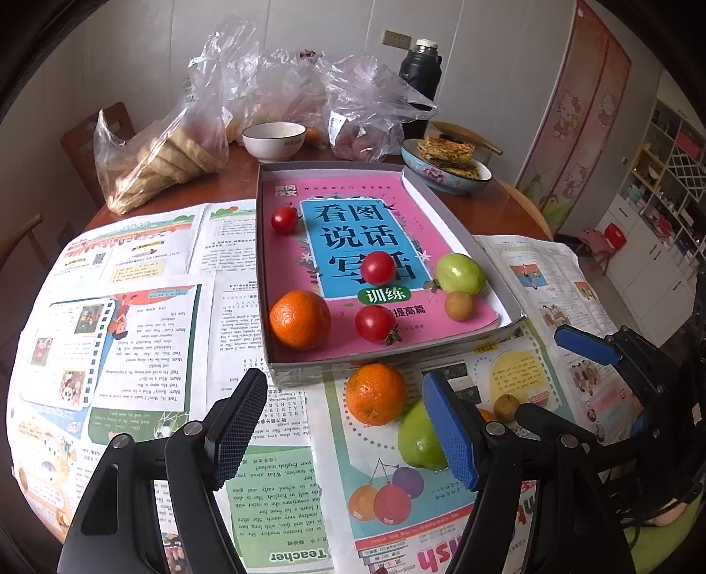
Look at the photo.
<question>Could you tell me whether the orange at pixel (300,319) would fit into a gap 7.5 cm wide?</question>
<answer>Yes</answer>
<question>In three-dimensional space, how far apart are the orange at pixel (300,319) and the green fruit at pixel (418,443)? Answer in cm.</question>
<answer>10.6 cm</answer>
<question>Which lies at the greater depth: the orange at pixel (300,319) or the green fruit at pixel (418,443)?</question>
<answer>The orange</answer>
